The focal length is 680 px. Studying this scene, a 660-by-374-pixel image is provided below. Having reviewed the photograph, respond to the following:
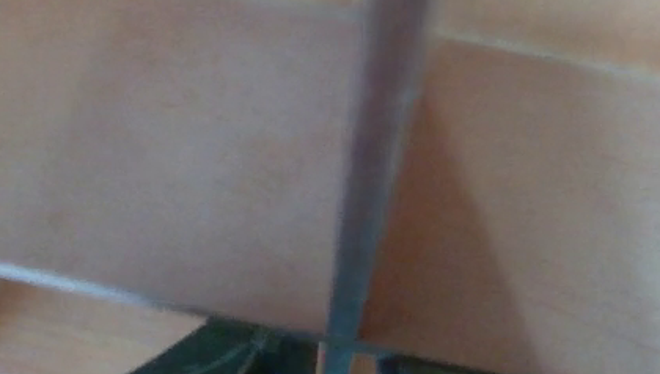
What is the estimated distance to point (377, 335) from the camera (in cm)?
7.5

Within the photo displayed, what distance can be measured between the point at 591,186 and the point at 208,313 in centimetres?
4.7

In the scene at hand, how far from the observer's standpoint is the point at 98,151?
0.080 meters

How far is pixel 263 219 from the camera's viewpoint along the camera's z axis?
77mm

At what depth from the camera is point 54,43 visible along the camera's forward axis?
0.280 feet

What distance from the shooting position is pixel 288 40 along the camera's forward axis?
0.085 m

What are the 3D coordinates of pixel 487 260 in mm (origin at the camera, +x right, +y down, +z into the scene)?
(18, 8, 78)

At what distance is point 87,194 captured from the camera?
78 millimetres

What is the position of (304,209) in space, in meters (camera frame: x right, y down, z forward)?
(-0.003, 0.002, 0.078)

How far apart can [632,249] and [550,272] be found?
1.1 centimetres

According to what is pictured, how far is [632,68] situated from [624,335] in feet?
0.115

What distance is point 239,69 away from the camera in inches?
3.31

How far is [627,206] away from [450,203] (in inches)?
0.87

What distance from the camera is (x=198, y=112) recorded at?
8.2 cm
